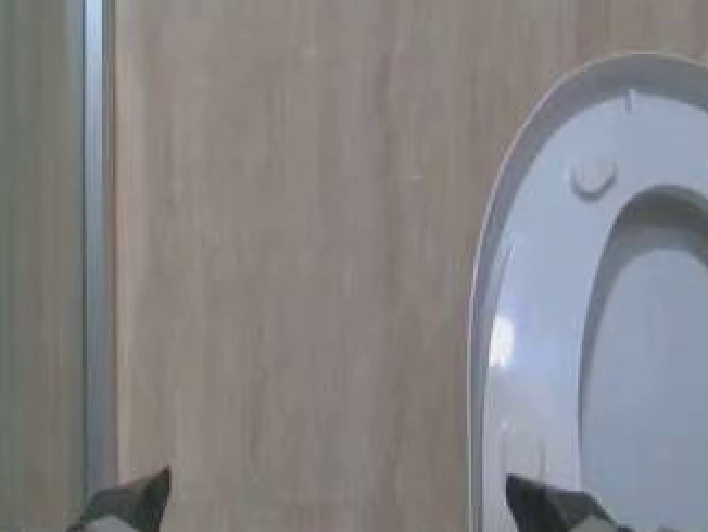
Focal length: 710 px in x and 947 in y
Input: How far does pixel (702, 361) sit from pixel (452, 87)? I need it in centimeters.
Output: 39.9 cm
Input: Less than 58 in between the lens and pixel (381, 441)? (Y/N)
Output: Y
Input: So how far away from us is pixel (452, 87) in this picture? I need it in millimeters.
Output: 913 mm
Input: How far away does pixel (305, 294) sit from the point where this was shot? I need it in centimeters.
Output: 89.3 cm
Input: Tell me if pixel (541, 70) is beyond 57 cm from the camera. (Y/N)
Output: Y
